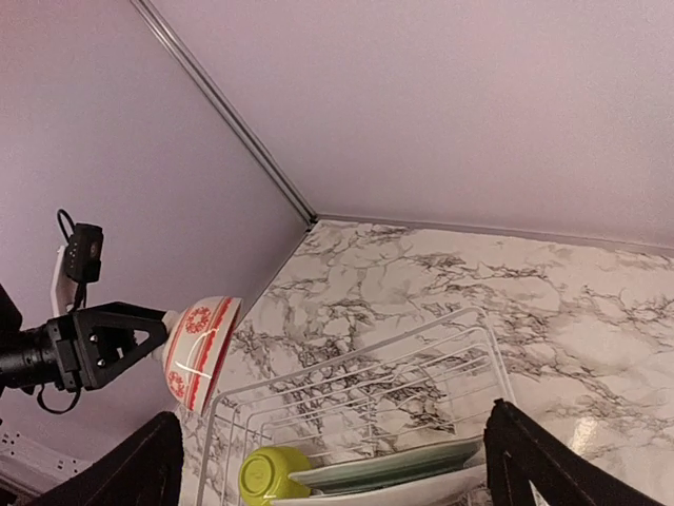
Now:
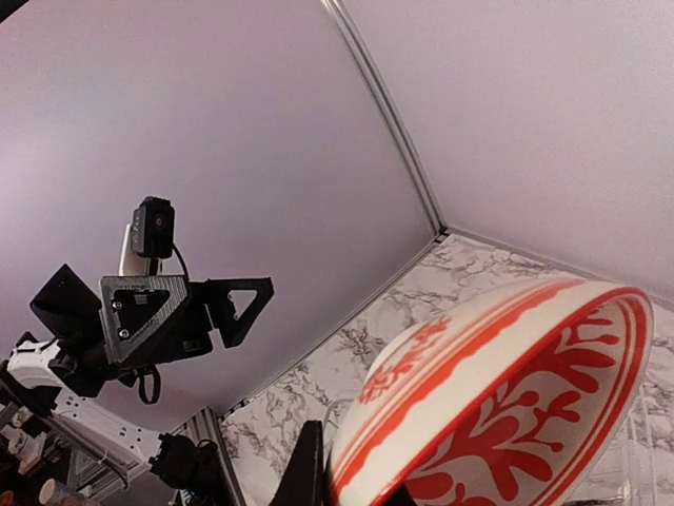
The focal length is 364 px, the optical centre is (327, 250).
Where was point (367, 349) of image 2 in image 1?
[254, 345]
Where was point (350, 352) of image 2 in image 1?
[241, 352]
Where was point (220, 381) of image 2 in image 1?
[137, 406]
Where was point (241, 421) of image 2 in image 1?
hidden
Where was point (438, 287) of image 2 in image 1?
[310, 272]
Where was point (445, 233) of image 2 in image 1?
[315, 221]
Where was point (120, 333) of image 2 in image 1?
moved
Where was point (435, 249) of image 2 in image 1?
[306, 238]
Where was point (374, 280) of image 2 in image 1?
[256, 281]
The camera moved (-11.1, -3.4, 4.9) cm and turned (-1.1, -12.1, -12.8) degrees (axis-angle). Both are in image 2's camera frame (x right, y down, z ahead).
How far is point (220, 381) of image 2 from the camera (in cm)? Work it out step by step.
Same point in image 1: (137, 406)
Lens distortion: too large to triangulate
Depth by eye: about 74.6 cm
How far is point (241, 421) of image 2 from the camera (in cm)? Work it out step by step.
Same point in image 1: hidden, so can't triangulate
Depth by eye: about 68.9 cm
